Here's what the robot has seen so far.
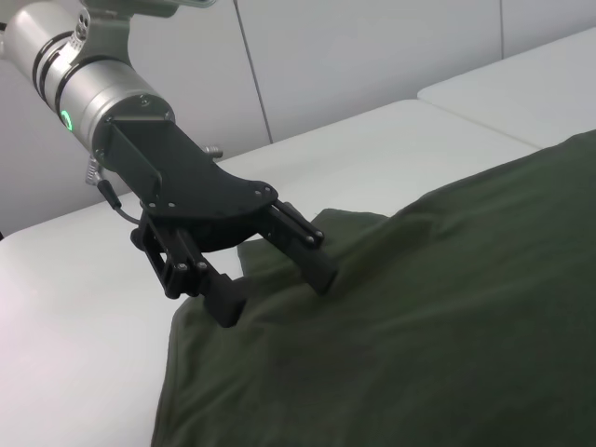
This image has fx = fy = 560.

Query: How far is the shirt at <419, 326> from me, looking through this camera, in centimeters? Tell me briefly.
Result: I'd say 41.0 cm.
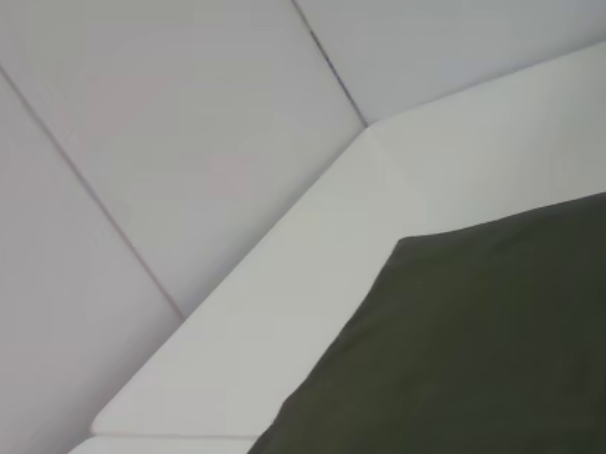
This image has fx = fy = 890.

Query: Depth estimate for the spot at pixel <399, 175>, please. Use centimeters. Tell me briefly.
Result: Roughly 99.7 cm.
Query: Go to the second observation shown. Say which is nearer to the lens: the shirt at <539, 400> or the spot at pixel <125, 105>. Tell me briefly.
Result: The shirt at <539, 400> is closer to the camera.
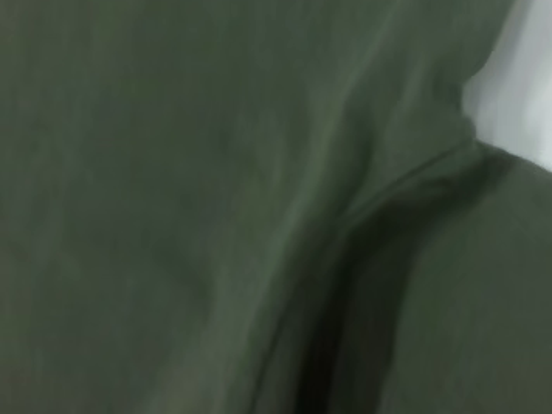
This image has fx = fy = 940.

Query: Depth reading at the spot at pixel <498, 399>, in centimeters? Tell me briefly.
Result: Somewhere near 22.4 cm.
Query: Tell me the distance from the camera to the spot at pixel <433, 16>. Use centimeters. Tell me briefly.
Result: About 27.2 cm.
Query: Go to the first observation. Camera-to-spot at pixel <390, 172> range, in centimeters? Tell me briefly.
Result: Roughly 63.2 cm from the viewpoint.
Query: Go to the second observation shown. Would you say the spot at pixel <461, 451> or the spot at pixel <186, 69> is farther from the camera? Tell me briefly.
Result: The spot at pixel <186, 69> is deeper.
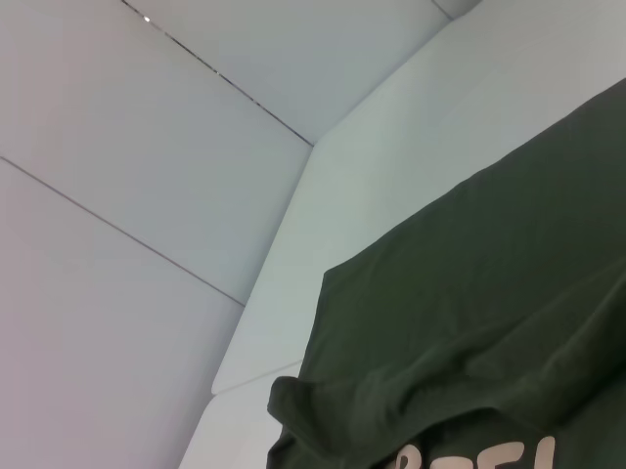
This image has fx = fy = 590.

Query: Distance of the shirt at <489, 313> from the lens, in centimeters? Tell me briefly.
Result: Close to 46.8 cm.
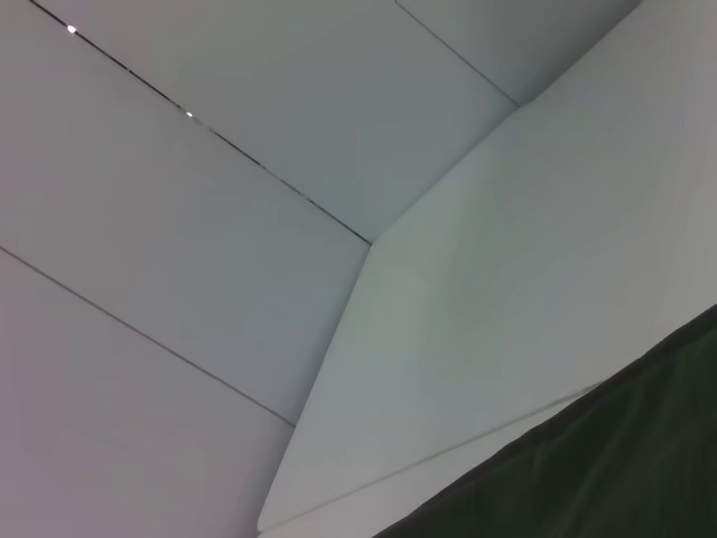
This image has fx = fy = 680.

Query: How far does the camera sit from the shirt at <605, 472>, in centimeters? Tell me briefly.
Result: About 41.4 cm from the camera.
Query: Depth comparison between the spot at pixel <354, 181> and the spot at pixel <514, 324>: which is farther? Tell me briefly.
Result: The spot at pixel <354, 181>, I'd say.
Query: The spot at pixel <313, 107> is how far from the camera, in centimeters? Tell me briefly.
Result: Roughly 109.7 cm from the viewpoint.
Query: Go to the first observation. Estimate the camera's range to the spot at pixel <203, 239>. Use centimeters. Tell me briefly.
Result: The spot at pixel <203, 239> sits about 33.9 cm away.
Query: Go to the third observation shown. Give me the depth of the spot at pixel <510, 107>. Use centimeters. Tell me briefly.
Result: I'd estimate 25.5 cm.
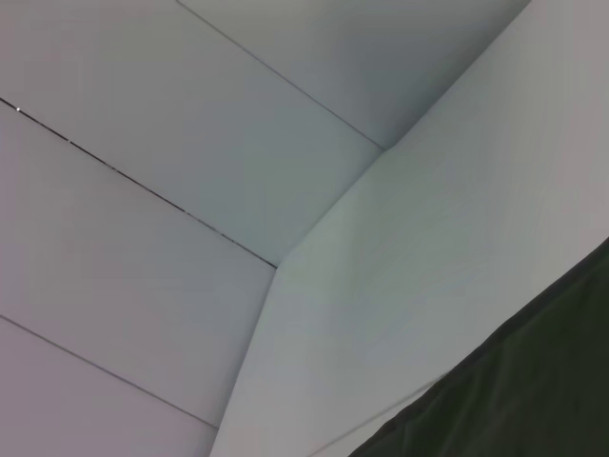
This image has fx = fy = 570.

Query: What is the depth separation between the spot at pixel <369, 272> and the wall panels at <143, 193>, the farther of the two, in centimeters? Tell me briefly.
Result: Roughly 40.5 cm.
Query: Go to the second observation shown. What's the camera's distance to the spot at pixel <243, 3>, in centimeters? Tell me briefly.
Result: Its depth is about 110.8 cm.
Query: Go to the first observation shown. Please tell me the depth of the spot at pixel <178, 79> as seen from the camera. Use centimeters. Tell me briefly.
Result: It's roughly 75.3 cm from the lens.
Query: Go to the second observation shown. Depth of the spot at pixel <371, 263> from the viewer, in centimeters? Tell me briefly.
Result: About 83.4 cm from the camera.
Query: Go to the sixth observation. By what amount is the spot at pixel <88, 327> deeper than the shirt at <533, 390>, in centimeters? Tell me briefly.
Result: 63.3 cm, approximately.
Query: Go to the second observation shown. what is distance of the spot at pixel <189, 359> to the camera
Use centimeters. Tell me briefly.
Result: 88.4 cm.
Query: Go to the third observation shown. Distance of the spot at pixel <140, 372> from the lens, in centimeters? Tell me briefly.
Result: The spot at pixel <140, 372> sits about 26.2 cm away.
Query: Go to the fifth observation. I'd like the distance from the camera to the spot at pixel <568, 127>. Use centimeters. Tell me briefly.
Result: That's 81.0 cm.
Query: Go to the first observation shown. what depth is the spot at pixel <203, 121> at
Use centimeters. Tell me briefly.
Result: About 79.0 cm from the camera.
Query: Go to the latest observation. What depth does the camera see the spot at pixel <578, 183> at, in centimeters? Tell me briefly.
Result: Maybe 48.5 cm.
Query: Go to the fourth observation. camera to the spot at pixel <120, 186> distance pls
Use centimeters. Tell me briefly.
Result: The depth is 100.6 cm.
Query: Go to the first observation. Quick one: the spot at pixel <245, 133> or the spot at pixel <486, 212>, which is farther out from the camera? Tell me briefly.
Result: The spot at pixel <245, 133> is further.
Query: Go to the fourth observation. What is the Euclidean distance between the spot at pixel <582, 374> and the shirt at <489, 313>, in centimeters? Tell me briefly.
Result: approx 11.3 cm
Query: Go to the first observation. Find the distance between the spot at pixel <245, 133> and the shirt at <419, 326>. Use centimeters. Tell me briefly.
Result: About 48.7 cm apart.
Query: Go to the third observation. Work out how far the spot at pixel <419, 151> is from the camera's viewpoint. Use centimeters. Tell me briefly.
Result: I'd say 24.9 cm.
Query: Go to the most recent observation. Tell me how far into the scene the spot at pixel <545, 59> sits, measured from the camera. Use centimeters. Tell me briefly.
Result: 68.6 cm, roughly.
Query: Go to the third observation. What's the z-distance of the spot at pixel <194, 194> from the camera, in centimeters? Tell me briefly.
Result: The camera is 27.9 cm from the spot at pixel <194, 194>.
